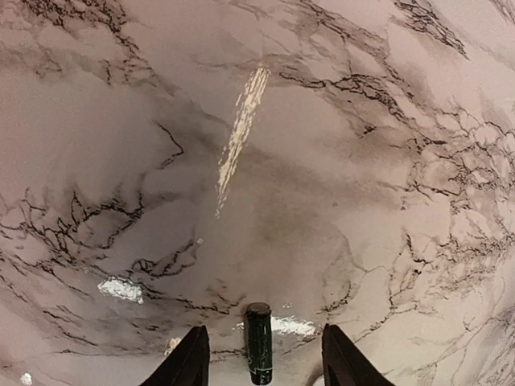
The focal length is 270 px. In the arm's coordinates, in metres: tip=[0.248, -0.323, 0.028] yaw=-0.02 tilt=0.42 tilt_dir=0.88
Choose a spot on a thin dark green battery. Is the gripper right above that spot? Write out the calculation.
Thin dark green battery: pixel (258, 315)
Where the gripper would land: (256, 321)
Offset right in the picture ~ 0.002 m
Offset up in the picture ~ 0.002 m
Picture right, in the arm's axes = (cos(yaw), sin(yaw)) = (cos(-0.02), sin(-0.02)) = (1.000, -0.020)
Picture up, in the arm's axes = (-sin(yaw), cos(yaw)) = (0.020, 1.000)
Move = offset right * picture right + offset up * picture up = 0.002 * (1.000, -0.020) + 0.002 * (0.020, 1.000) = (0.002, 0.002) m
New position = tip + move = (0.248, -0.323) + (0.002, 0.002) = (0.250, -0.321) m
Length of the move = sqrt(0.002**2 + 0.002**2) = 0.003 m
Lined up (within 0.02 m)? 0.003 < 0.02, so yes
